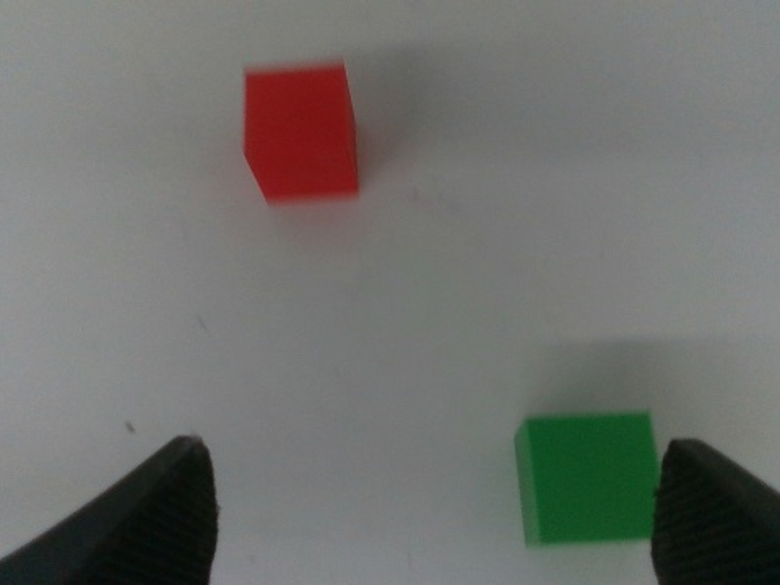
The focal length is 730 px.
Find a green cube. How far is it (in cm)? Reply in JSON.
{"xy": [585, 455], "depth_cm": 27.8}
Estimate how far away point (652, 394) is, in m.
0.337
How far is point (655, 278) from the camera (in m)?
0.358
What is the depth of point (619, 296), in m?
0.355
